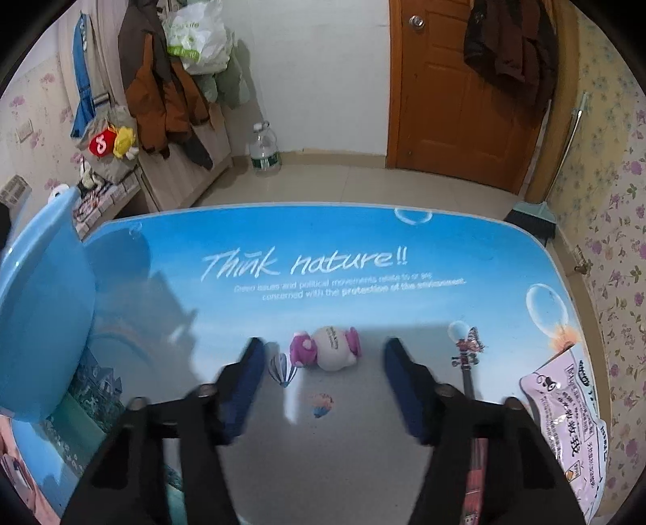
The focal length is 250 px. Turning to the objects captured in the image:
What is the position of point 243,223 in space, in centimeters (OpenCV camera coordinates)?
(-7.2, -4.7, 20.9)

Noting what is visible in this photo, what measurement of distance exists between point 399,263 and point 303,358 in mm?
97

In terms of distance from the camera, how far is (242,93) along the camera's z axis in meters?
0.931

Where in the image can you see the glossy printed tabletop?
(363, 234)

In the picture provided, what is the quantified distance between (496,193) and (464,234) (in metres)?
1.446

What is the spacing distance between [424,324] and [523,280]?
10.4cm

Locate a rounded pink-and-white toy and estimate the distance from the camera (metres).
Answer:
(329,349), 0.113 metres

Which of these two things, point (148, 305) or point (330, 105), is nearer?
point (148, 305)

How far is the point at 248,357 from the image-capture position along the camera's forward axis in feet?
0.308

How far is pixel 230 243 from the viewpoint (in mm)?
193

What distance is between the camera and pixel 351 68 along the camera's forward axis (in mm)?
916

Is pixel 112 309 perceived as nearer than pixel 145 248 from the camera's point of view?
Yes

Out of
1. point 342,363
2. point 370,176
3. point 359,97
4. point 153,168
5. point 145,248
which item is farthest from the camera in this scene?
point 370,176

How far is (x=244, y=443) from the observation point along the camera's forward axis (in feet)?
0.321

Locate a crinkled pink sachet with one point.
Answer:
[565, 416]

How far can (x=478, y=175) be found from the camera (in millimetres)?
1189

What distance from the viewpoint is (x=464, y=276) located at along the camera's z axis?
6.17 inches

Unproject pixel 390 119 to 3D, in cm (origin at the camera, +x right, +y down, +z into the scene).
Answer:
(35.4, -84.6, 109.7)

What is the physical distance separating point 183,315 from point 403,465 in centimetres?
16.1

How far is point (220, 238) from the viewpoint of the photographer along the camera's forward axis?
19.9 cm
